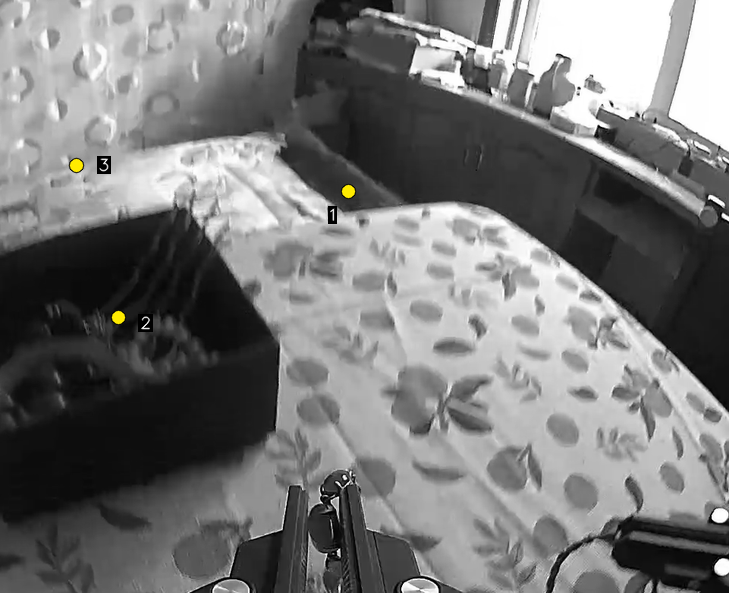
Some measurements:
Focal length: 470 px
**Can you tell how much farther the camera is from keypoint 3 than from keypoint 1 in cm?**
55.5 centimeters.

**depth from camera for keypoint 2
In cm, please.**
20.6 centimeters.

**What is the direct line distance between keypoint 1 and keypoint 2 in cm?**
97.5 centimeters.

